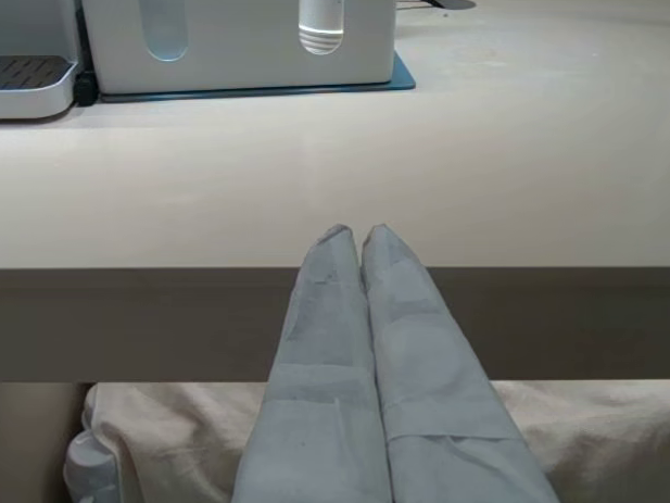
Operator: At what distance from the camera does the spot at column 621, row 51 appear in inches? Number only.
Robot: 31.3
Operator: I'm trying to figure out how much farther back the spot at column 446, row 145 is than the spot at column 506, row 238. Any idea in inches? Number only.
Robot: 4.7
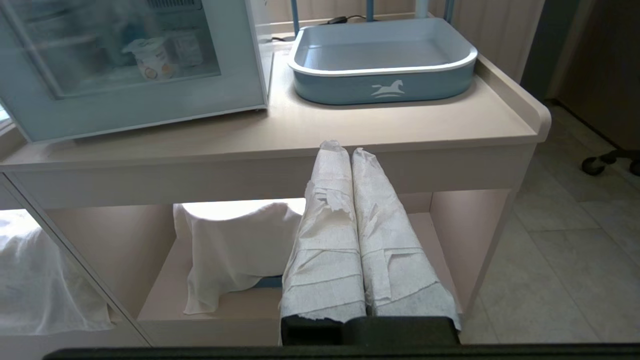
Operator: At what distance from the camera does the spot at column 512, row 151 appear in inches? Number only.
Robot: 18.7
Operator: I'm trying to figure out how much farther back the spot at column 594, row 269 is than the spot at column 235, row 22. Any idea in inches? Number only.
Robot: 32.4
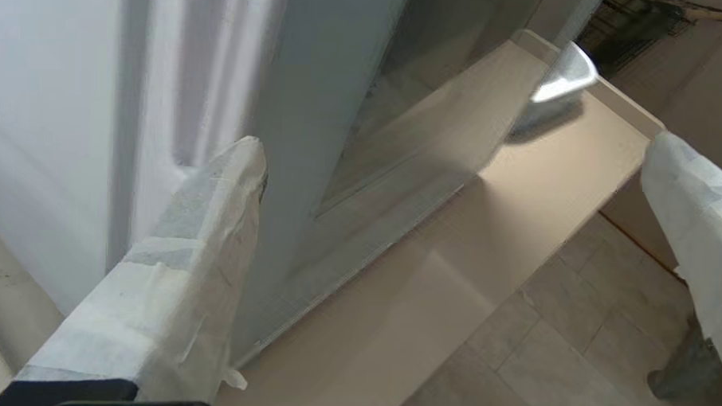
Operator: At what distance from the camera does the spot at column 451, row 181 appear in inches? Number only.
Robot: 18.7
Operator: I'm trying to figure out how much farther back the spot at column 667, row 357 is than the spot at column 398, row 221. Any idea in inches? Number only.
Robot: 57.9
